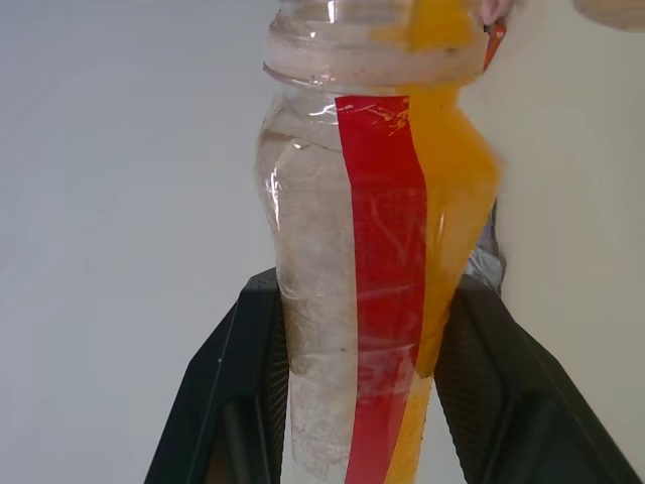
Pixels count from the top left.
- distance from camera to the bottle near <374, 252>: 0.07 m
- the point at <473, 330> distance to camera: 0.07 m
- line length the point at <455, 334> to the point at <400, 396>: 0.02 m
